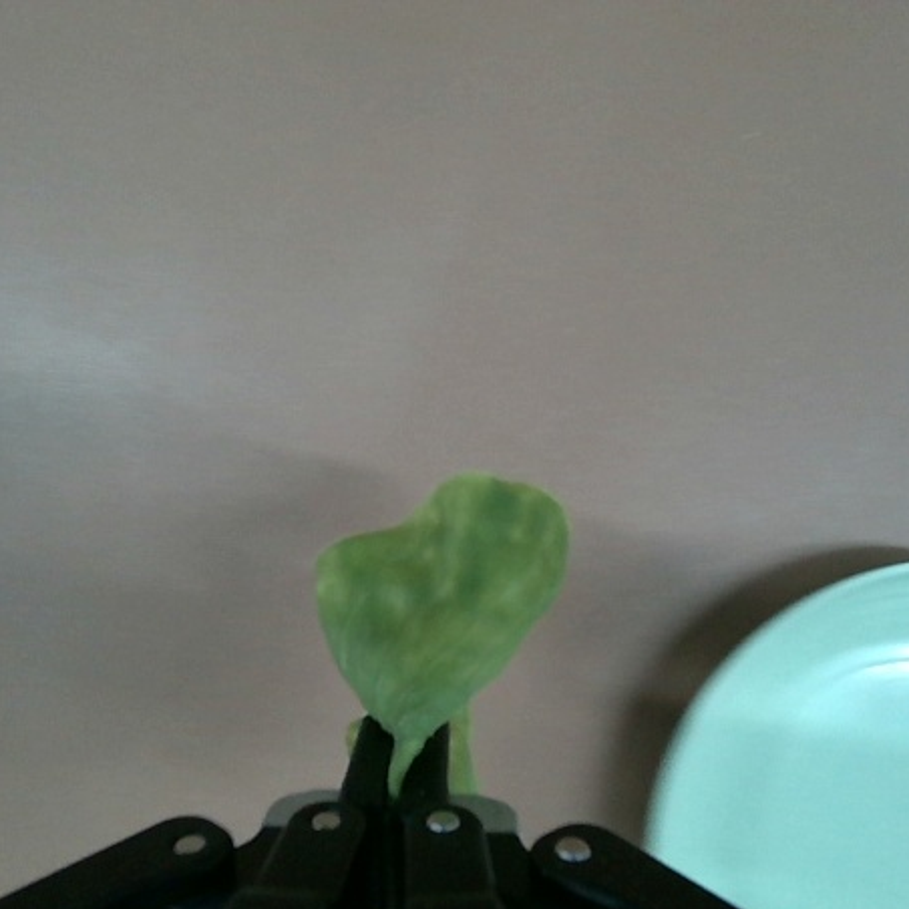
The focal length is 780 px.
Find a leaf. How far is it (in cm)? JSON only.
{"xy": [445, 596], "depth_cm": 15.4}
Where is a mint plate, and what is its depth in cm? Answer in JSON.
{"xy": [899, 763], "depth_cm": 27.3}
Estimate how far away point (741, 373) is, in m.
0.274
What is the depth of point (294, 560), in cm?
27.0
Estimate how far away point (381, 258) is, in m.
0.272
